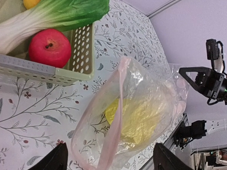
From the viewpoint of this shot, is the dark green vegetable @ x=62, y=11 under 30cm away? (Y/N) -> Y.
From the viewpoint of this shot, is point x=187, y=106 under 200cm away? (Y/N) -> Y.
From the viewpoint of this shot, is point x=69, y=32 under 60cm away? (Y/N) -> Y.
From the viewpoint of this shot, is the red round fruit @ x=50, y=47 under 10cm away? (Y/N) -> N.
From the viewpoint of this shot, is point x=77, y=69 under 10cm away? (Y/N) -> N.
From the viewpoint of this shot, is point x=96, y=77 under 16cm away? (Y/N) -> N.
